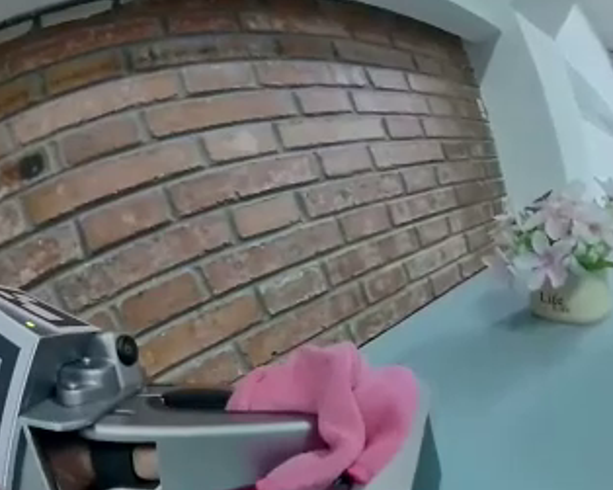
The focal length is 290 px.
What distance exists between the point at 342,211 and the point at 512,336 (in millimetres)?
346

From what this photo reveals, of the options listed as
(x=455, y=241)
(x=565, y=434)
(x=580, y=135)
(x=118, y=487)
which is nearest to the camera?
(x=118, y=487)

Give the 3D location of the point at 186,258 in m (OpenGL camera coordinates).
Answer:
(-0.162, -0.013, -0.402)

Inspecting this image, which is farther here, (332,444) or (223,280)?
(223,280)

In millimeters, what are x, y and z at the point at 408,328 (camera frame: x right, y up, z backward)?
(186, -148, -498)

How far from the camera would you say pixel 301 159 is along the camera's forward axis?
1.667 ft

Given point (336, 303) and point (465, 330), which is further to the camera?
point (336, 303)

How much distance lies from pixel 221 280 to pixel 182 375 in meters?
0.14

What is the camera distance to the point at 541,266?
28.7cm

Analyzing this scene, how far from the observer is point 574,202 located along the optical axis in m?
0.29

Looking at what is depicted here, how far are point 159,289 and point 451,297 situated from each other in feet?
1.79

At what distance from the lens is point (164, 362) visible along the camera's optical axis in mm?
360

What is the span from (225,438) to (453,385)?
289 mm

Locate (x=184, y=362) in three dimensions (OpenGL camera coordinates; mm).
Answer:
(-171, -148, -371)

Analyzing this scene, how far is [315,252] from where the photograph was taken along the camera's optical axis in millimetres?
491

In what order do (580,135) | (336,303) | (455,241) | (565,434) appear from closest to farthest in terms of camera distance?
1. (565,434)
2. (336,303)
3. (455,241)
4. (580,135)

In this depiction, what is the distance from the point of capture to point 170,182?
1.349ft

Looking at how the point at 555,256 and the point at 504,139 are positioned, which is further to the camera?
the point at 504,139

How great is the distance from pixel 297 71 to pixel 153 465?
0.59 metres

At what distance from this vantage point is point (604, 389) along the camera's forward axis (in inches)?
6.62

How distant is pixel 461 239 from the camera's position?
679 millimetres

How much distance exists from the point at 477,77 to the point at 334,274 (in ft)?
2.68

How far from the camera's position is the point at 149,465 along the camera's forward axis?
0.294 ft
